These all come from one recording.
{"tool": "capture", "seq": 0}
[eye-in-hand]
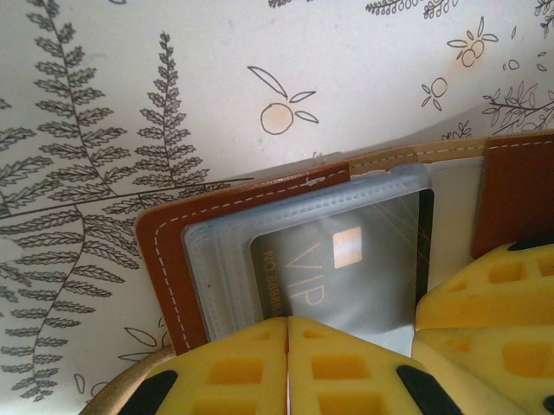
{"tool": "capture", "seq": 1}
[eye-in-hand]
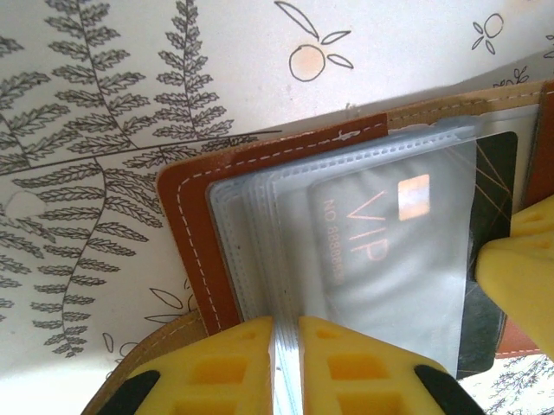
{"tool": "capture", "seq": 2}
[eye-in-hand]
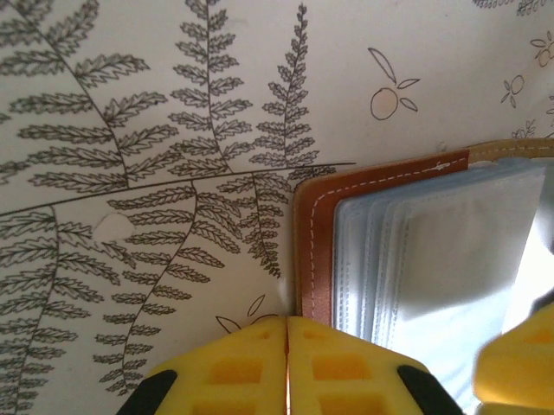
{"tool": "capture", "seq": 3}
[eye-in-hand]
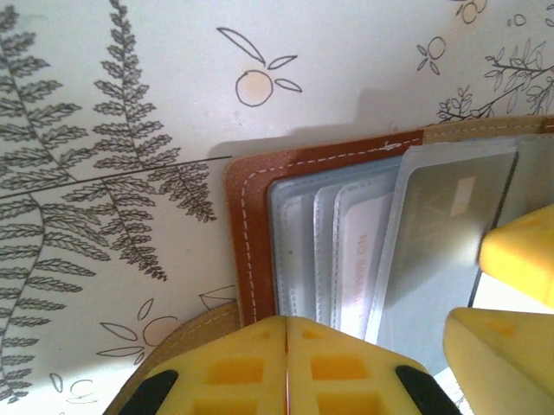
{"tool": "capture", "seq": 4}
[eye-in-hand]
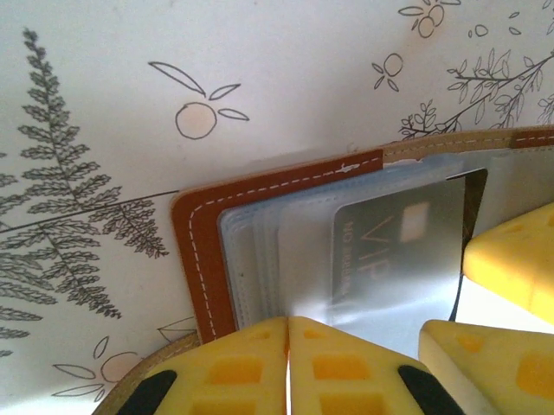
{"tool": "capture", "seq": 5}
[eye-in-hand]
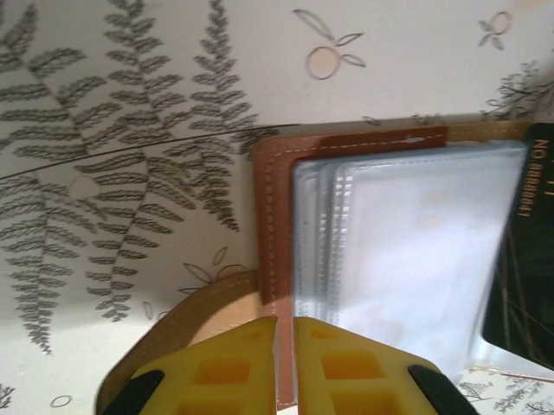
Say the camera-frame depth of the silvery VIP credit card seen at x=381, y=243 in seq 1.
89 millimeters
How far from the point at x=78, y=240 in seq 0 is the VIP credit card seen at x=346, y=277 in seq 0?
69 millimeters
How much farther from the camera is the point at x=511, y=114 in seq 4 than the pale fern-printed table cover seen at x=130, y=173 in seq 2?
48 millimeters
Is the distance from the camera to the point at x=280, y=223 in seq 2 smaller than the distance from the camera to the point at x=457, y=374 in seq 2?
yep
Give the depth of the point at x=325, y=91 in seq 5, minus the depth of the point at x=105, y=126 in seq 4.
23 millimeters
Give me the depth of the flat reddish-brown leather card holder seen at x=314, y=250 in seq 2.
84 millimeters
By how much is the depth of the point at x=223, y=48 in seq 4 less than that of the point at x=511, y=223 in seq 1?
29 millimeters
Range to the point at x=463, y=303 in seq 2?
102 millimeters
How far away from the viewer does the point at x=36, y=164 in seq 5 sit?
79 millimeters
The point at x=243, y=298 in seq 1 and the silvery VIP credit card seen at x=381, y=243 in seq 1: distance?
39 millimeters
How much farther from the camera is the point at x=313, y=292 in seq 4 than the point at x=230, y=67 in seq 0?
25 millimeters
